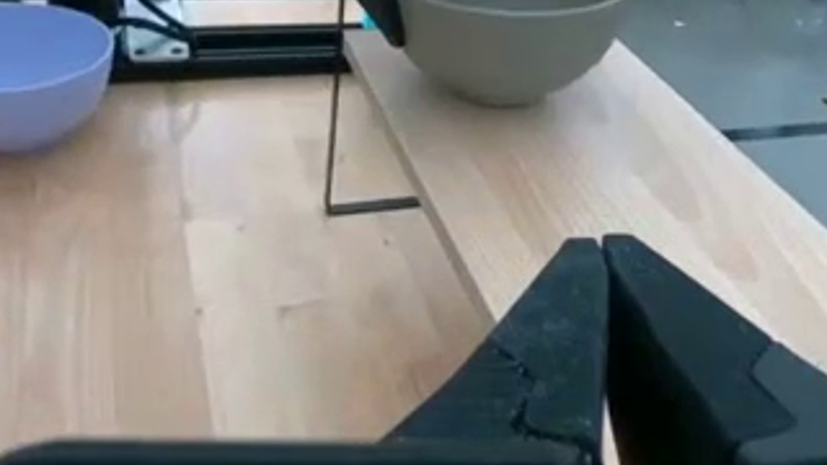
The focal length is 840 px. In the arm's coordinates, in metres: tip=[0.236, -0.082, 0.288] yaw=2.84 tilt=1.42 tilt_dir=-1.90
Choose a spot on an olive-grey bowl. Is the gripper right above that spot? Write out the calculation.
Olive-grey bowl: pixel (512, 16)
Going straight down, the gripper lands: below the image
Gap right in the image: about 0.005 m
Gap up in the image: about 0.306 m
Image right, in the arm's axes = (cos(yaw), sin(yaw)) = (cos(2.84), sin(2.84)) = (-0.955, 0.297)
Image up, in the arm's axes = (-sin(yaw), cos(yaw)) = (-0.297, -0.955)
Move = gap right * image right + gap up * image up = 0.005 * (-0.955, 0.297) + 0.306 * (-0.297, -0.955) = (-0.096, -0.291) m
Target = tip + move = (0.236, -0.082) + (-0.096, -0.291) = (0.140, -0.373) m
Distance to move = sqrt((-0.096)^2 + (-0.291)^2) = 0.306 m
Lined up (within 0.02 m)? 0.306 >= 0.02, so no
